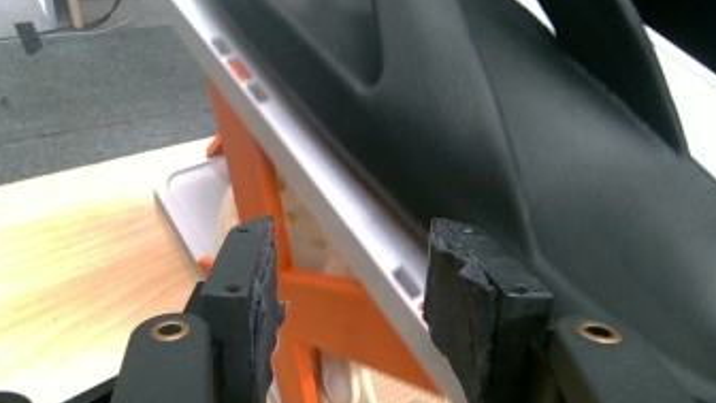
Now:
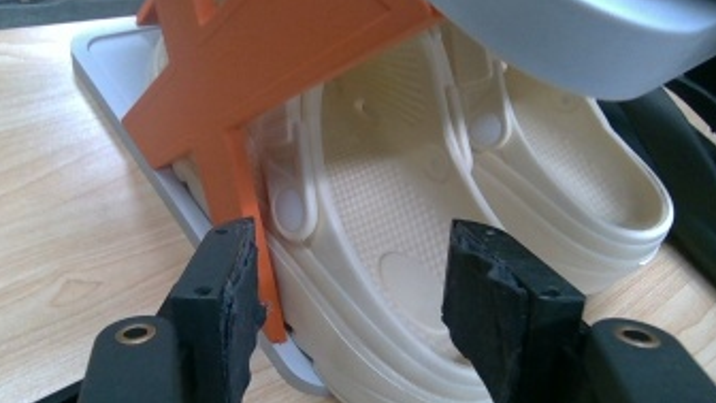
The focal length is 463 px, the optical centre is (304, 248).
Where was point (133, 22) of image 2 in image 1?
[203, 153]
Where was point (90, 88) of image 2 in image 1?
[169, 222]
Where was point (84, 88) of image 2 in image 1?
[165, 221]
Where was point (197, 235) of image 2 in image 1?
hidden
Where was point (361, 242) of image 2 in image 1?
[391, 392]
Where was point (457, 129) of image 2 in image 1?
hidden
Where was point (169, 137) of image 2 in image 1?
hidden
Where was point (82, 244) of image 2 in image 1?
hidden
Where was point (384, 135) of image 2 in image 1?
hidden
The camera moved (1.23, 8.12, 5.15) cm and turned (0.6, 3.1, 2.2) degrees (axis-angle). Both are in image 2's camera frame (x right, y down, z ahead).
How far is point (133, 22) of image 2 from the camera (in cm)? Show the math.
Same point in image 1: (203, 153)
Lens distortion: small
Corrected for the turn = (203, 153) rotated by (-0.6, -3.1, -2.2) degrees = (173, 161)
Parallax in y = 161 - 22 = 139 px
Pixels from centre = 161 - 248 = -87 px
Depth = (focal length × move down - pixels from centre × move ahead) / parallax = (463 × 8.12 - (-87) × 5.15) / 139 = (3759.56 - (-448.05)) / 139 = 4207.61 / 139 = 30.3 cm
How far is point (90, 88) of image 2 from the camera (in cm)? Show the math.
Same point in image 1: (169, 222)
Lens distortion: small
Corrected for the turn = (169, 222) rotated by (-0.6, -3.1, -2.2) degrees = (141, 232)
Parallax in y = 232 - 88 = 144 px
Pixels from centre = 232 - 248 = -16 px
Depth = (focal length × move down - pixels from centre × move ahead) / parallax = (463 × 8.12 - (-16) × 5.15) / 144 = (3759.56 - (-82.4)) / 144 = 3841.96 / 144 = 26.7 cm
